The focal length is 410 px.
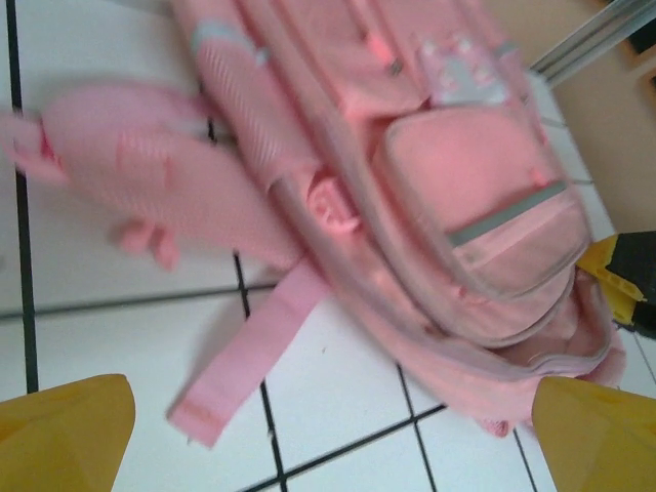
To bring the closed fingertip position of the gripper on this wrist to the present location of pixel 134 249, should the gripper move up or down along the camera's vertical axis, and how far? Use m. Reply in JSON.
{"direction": "up", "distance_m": 0.034}

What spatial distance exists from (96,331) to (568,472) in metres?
0.18

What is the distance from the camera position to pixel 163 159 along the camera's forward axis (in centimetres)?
21.2

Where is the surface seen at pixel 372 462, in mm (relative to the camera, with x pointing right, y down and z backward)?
(27, 126, -236)

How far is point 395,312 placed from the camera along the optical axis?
0.23 m

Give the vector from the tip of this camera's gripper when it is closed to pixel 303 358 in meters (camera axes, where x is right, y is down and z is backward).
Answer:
(-0.014, 0.030, -0.143)

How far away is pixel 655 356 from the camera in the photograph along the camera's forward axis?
509 mm

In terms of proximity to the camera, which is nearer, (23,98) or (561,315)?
(23,98)

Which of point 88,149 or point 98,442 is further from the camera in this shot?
point 88,149

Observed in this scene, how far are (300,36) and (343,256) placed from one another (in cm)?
14.1

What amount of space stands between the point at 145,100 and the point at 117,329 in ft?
0.42

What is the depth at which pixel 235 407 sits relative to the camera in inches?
7.95

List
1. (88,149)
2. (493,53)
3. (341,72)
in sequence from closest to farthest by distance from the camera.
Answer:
(88,149)
(341,72)
(493,53)

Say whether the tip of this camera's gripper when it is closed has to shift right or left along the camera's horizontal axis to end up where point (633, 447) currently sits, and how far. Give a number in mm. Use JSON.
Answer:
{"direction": "right", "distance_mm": 49}

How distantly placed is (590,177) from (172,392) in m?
0.71

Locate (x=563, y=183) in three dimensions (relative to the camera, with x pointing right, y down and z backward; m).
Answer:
(0.220, -0.060, -0.372)

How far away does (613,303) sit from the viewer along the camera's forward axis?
0.37 m

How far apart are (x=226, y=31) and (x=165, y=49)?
0.184 ft

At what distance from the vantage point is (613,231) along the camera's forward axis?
1.934ft

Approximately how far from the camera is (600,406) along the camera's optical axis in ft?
0.25

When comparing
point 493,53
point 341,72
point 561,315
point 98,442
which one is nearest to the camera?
point 98,442

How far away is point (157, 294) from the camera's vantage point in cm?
20.4

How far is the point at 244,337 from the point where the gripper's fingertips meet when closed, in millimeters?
128

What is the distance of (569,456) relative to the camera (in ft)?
0.27

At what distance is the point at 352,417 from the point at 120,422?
174mm

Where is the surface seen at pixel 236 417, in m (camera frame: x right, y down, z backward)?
(-0.045, 0.085, -0.203)

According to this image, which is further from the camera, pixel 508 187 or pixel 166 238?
pixel 508 187
